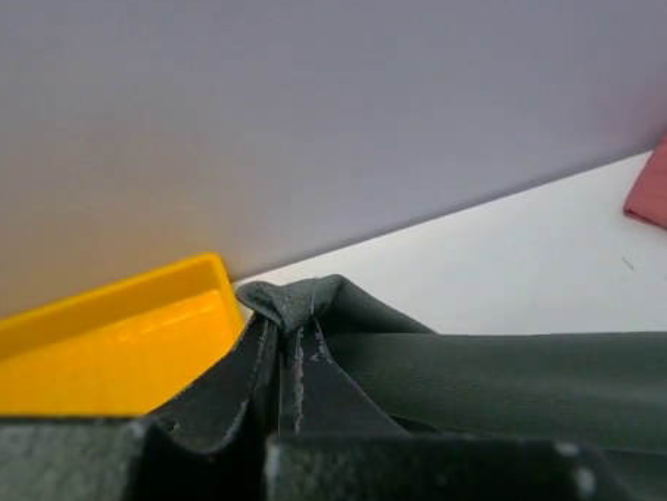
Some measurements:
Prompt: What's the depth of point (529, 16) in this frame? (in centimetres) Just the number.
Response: 63

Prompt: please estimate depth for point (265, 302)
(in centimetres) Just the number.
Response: 13

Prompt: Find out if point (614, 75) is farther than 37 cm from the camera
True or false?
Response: true

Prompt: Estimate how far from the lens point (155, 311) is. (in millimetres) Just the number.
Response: 740

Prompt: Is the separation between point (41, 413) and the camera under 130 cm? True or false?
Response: true

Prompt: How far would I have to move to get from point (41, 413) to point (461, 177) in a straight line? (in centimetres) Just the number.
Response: 61

